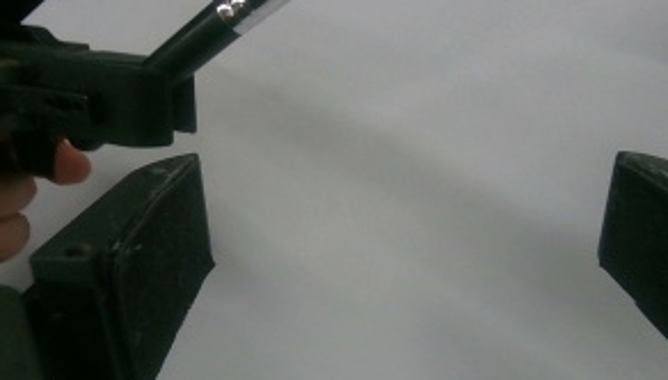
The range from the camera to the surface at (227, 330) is 21.5 centimetres.
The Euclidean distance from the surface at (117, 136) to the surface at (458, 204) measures 12.7 centimetres.
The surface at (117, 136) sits 15.1 centimetres from the camera.
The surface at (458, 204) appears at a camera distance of 20.0 centimetres.
